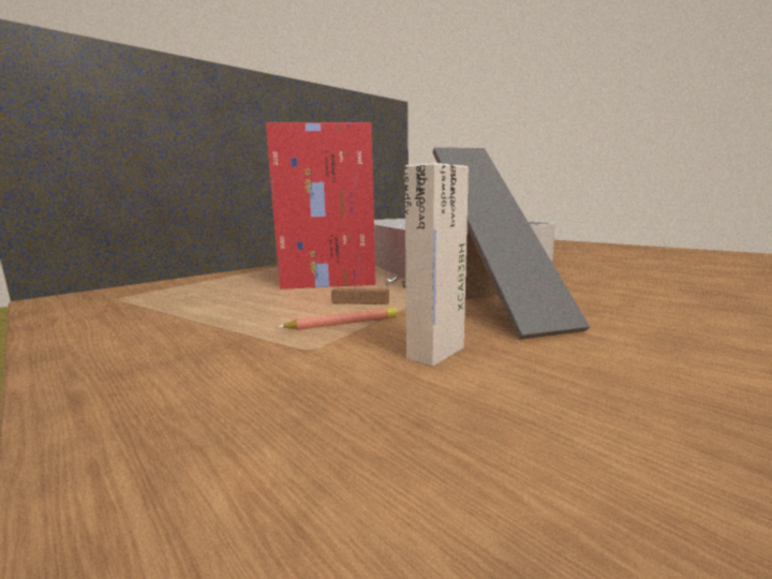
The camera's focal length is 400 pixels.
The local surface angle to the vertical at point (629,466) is 90°.
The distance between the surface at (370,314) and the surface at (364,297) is 0.062 m.
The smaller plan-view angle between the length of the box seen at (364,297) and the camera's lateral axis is 7°.
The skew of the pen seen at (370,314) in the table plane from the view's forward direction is 70°.
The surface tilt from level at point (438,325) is 90°.
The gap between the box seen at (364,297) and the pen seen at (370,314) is 0.041 m.
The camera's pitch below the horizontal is 13°.
